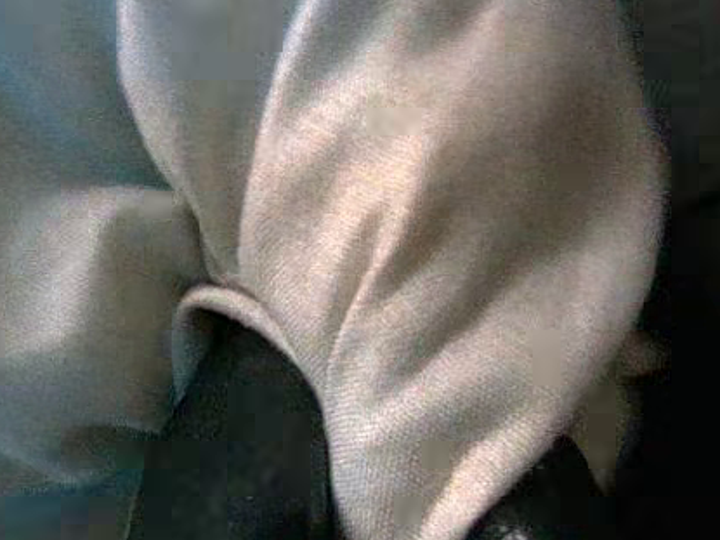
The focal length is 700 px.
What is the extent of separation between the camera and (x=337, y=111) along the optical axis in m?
0.06

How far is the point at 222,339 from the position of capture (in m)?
0.07

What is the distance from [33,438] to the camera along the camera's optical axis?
2.77 inches

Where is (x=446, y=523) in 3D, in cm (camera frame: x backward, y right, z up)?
(-6.1, 0.7, -2.1)

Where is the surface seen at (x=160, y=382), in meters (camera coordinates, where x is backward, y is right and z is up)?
(-0.075, -0.021, -0.012)

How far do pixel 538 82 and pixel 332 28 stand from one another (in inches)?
0.73

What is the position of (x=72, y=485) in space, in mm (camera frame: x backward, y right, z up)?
(-77, -32, -24)

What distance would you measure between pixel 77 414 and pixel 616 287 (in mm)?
53

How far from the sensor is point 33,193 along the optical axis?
72 millimetres

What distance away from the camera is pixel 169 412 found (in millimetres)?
76

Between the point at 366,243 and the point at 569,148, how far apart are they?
2.0 cm

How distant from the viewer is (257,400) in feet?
0.21

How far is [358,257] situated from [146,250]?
25mm

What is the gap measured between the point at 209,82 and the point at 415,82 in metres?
0.02

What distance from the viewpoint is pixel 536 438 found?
6.2 cm

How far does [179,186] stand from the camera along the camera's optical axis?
7.1cm

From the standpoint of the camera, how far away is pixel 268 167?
64 millimetres
